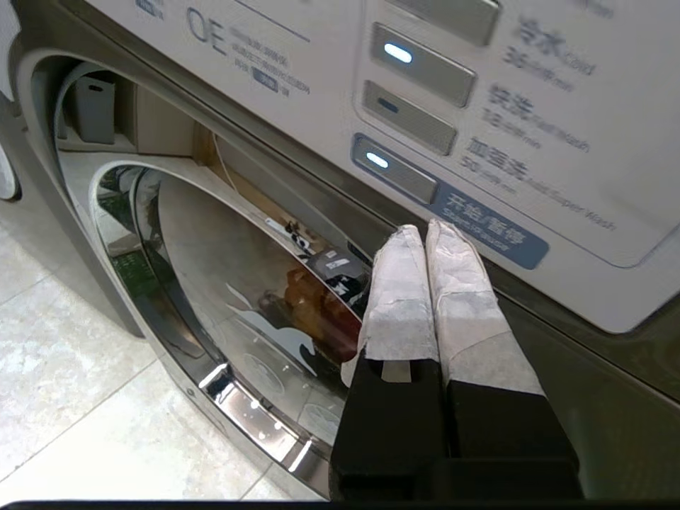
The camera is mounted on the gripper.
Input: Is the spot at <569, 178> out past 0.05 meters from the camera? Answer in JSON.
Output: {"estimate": true}
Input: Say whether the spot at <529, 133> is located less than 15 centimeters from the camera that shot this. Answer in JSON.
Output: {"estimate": true}
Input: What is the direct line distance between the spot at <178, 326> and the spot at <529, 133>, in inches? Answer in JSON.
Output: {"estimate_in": 21.1}
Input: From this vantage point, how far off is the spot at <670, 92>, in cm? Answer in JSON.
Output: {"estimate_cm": 9.6}
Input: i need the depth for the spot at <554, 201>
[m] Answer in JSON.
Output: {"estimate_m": 0.112}
